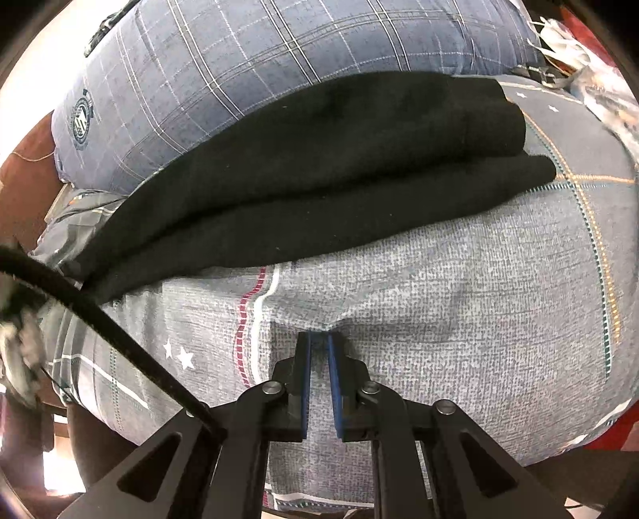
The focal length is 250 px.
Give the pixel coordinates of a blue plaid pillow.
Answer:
(260, 60)

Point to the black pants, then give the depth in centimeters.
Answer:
(320, 180), 13.7 centimeters

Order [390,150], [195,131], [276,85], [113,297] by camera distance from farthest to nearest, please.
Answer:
[195,131] → [276,85] → [113,297] → [390,150]

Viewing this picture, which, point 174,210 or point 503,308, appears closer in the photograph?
point 503,308

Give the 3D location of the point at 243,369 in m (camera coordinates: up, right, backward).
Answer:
(-0.055, -0.042, -0.131)

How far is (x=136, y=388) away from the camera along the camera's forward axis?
0.166m

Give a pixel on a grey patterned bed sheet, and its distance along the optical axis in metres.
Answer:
(459, 300), 0.105 metres

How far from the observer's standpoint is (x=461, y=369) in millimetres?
93

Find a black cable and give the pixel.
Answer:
(100, 311)

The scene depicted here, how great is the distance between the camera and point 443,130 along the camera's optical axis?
114 millimetres

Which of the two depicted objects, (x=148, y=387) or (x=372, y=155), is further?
(x=148, y=387)

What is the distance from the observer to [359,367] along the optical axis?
9.4 cm

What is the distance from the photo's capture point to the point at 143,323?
0.595ft

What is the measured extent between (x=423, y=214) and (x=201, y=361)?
164 mm

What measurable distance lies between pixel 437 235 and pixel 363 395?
0.304 ft

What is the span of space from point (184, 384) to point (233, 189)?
0.460 ft

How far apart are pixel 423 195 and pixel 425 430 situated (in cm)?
11.6

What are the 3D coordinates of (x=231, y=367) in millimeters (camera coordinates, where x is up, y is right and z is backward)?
(-55, -51, -135)

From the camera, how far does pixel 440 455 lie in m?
0.049

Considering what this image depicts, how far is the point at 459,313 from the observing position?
0.336ft

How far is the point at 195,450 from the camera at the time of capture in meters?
0.050
